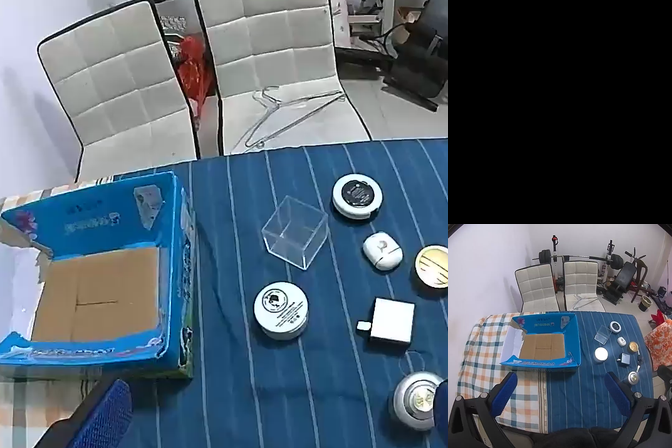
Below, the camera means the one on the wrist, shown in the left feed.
Question: What's the minimum gripper opening that fits around the white tin seen at (x=281, y=311)?
Answer: 7.0 centimeters

Question: Farther one, the gold tin seen at (x=436, y=267) or the silver puck light seen at (x=416, y=401)?
Answer: the gold tin

Question: Which is nearer in depth, the round black-faced disc seen at (x=358, y=197) or the white charger seen at (x=389, y=324)?
Answer: the white charger

